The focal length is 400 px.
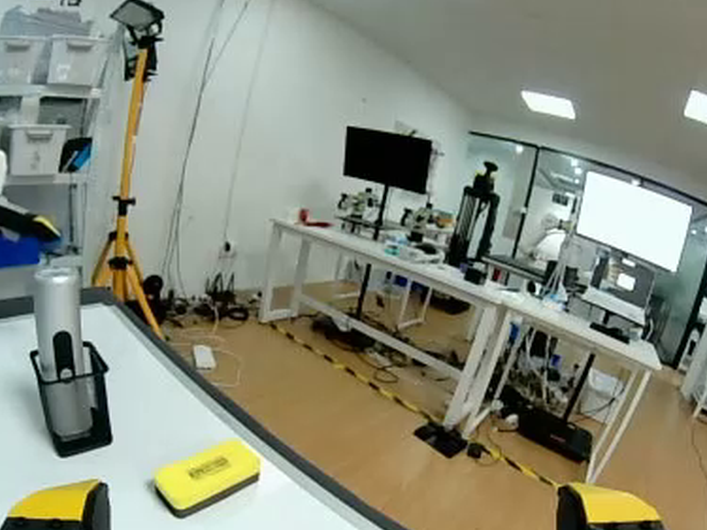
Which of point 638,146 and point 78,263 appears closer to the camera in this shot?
point 78,263

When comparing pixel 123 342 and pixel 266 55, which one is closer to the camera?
pixel 123 342

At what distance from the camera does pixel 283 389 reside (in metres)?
1.98

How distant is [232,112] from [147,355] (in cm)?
260.1

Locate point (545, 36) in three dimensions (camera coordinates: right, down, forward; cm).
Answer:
(155.5, -190.1, 257.3)

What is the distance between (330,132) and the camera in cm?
360.5

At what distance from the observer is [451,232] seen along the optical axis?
4.36m

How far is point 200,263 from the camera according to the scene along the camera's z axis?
2870mm

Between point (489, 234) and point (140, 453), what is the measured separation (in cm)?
448.9

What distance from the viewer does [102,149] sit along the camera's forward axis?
203.7 cm

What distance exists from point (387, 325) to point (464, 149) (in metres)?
3.76

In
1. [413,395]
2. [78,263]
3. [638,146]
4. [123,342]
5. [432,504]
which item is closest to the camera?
[123,342]

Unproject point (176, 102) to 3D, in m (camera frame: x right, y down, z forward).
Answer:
(-1.169, -1.137, 2.353)

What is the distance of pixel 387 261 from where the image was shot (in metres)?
2.03

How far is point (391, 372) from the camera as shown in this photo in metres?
2.43

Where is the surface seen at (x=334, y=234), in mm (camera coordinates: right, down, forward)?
(-116, -188, 2459)

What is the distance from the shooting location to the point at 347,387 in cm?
213.3

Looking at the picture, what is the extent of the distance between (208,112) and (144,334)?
2.40 meters

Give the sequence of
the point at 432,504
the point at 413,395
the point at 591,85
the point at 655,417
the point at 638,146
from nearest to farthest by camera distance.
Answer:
the point at 432,504 < the point at 413,395 < the point at 655,417 < the point at 591,85 < the point at 638,146

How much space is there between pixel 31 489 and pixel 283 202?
10.664 feet

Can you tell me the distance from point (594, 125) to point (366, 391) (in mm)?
4413

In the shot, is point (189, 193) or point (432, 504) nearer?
point (432, 504)

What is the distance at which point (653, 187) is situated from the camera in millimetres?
4338
